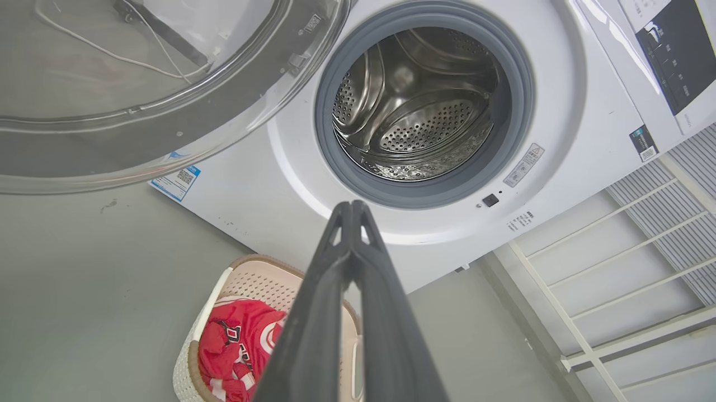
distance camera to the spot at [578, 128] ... 0.41 metres.
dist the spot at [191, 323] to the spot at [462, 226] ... 0.54 metres.
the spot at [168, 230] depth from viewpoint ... 0.56 metres.
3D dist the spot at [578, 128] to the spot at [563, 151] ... 0.04 metres.
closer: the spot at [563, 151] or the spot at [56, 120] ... The spot at [56, 120].
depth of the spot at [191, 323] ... 0.49 metres.
